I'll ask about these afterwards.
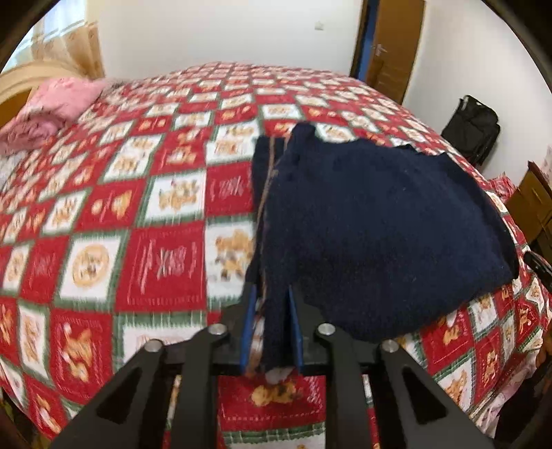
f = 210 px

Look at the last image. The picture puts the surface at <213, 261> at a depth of 177 millimetres.
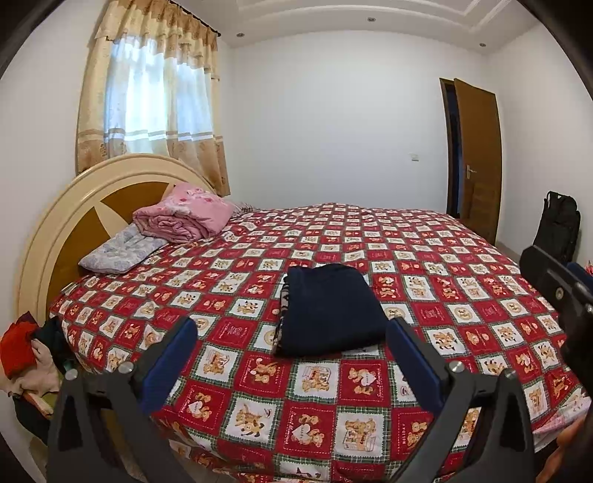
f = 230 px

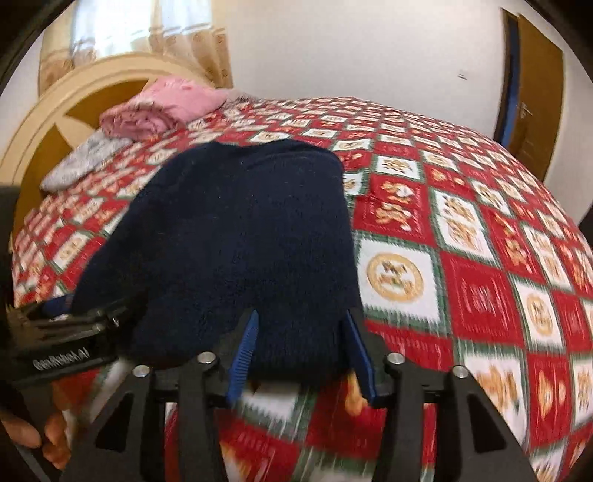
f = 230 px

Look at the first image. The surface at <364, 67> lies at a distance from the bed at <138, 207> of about 2571 millimetres.
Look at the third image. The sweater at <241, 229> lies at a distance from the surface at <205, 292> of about 53 millimetres.
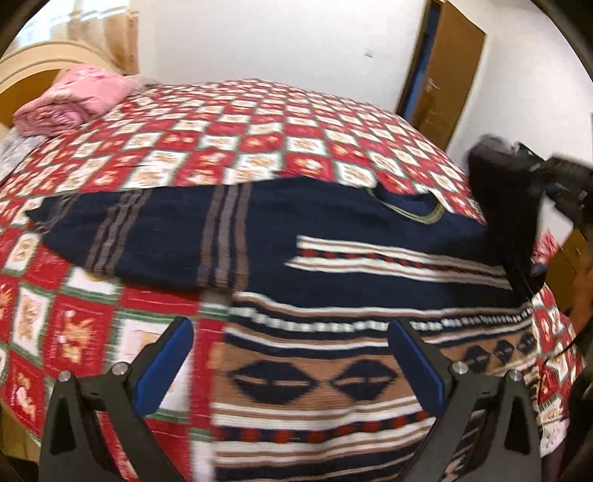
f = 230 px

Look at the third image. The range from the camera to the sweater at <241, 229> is 158 millimetres.
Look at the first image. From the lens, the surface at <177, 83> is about 638 millimetres away.
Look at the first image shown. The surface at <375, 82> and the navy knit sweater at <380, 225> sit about 2400 millimetres from each other.
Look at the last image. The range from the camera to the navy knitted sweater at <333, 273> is 227 millimetres.
